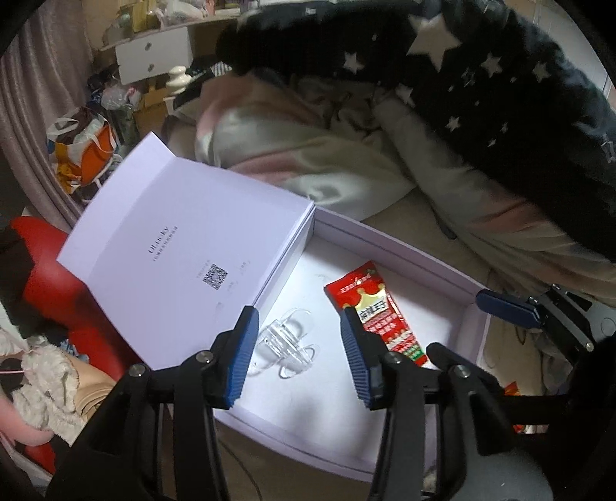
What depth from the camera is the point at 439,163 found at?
8.26 inches

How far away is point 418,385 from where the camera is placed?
62 millimetres

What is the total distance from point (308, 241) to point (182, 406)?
21.1 centimetres

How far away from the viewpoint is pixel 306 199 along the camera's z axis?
0.22 m

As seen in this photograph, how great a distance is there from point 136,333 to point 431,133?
1.141ft

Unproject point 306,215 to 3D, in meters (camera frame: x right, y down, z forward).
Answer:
(0.001, -0.035, 0.213)

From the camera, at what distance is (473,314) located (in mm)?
206

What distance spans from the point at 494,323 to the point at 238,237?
13.54 inches

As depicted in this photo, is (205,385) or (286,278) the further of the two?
(286,278)

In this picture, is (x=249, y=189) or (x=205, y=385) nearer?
(x=205, y=385)

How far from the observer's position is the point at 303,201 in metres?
0.22

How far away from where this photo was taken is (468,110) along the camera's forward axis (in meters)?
0.15

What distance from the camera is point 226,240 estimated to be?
199 mm

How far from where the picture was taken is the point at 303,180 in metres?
0.23

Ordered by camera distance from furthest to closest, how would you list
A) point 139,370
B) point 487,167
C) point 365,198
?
point 365,198
point 487,167
point 139,370

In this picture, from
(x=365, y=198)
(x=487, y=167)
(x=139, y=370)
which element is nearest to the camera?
(x=139, y=370)

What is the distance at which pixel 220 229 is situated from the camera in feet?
0.67

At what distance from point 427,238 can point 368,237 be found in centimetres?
11.0

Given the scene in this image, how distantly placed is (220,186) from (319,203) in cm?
10.2

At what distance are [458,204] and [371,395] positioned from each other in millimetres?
241

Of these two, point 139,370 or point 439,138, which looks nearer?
point 139,370

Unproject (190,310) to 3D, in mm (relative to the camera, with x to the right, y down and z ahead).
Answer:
(-96, 47, 175)

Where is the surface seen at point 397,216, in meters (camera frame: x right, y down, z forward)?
(0.117, -0.047, 0.282)
